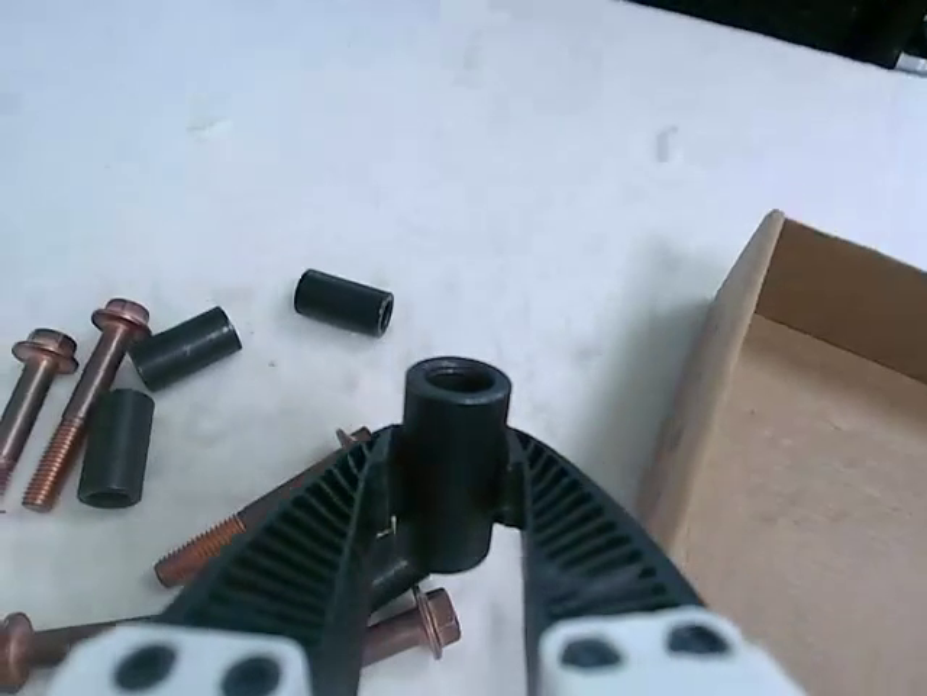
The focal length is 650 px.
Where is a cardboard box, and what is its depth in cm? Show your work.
Location: (813, 480)
Edge pixels: (782, 216), (782, 663)
Span in pixels = 663 − 216 = 447 px
True span ≈ 14.9 cm
Distance from the camera = focal length × true span ÷ span in pixels = 650 × 14.9 ÷ 447 = 21.7 cm
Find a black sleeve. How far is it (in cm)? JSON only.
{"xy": [455, 435], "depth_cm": 11.8}
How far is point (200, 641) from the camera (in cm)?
7.5
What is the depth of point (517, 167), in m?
0.319
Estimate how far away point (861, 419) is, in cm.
24.9
